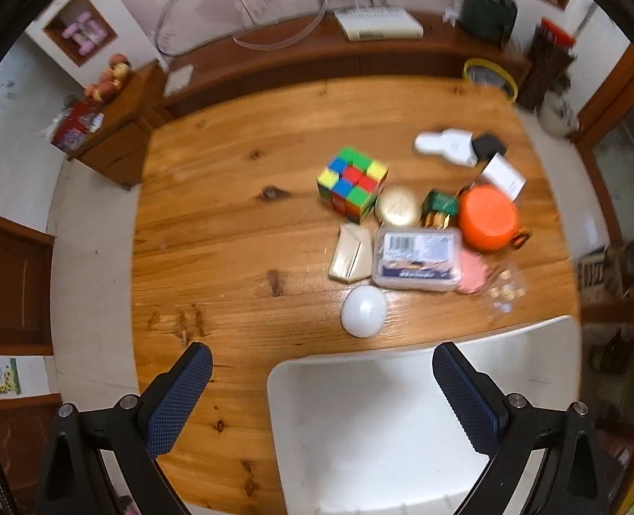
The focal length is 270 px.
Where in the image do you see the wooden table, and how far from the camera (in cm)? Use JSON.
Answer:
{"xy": [233, 187], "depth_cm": 32.8}

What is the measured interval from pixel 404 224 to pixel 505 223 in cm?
11.6

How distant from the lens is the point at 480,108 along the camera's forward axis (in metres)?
0.317

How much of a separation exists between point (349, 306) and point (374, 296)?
0.088 feet

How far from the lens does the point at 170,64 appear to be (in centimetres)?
90.2

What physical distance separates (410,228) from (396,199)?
46 mm

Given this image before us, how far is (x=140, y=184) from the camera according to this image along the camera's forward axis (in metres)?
1.157

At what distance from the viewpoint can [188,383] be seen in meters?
0.085

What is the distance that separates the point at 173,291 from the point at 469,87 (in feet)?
1.835

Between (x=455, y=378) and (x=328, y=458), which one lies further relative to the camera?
(x=328, y=458)

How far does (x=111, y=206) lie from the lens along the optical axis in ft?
3.843

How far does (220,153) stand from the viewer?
345mm

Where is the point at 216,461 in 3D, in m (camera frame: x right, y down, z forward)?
(-0.134, 0.266, 0.252)

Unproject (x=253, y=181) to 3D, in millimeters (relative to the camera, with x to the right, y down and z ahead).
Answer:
(-83, -99, 327)

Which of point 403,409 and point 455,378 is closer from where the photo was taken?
point 455,378

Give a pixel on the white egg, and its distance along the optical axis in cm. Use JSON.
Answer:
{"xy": [363, 312], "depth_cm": 25.4}

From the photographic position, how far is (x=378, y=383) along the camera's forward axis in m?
0.255

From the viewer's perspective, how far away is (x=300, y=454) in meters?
0.227

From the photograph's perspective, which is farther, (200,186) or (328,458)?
(200,186)
